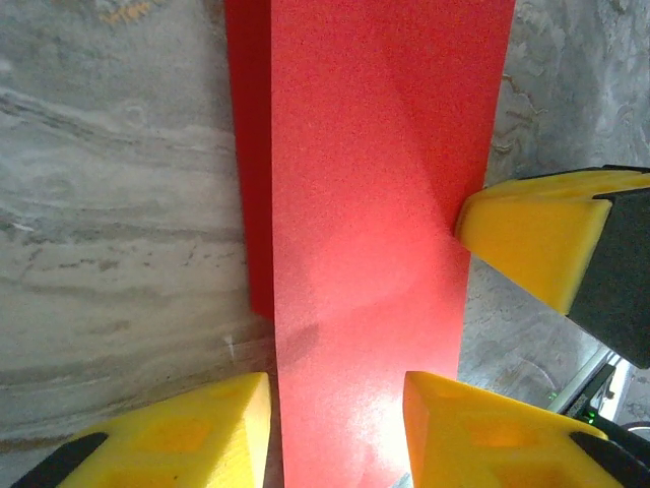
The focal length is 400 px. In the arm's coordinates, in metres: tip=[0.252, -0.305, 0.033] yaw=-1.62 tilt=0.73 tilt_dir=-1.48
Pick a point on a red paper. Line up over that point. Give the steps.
Red paper: at (384, 86)
Spot straight below the gripper: (297, 364)
Gap right in the image: about 0.027 m
Gap up in the image: about 0.067 m
Image right, in the arm's axes = (cos(yaw), sin(yaw)) = (cos(-1.62), sin(-1.62)) = (-0.049, -0.999)
Image up, in the arm's axes = (-sin(yaw), cos(yaw)) = (0.999, -0.049)
Move = gap right * image right + gap up * image up = 0.027 * (-0.049, -0.999) + 0.067 * (0.999, -0.049) = (0.066, -0.030) m
Goal = tip + move = (0.252, -0.305) + (0.066, -0.030) = (0.318, -0.335) m
Distance to move = sqrt(0.066^2 + (-0.030)^2) = 0.072 m
Lined up to begin with (within 0.02 m)? 0.072 >= 0.02, so no
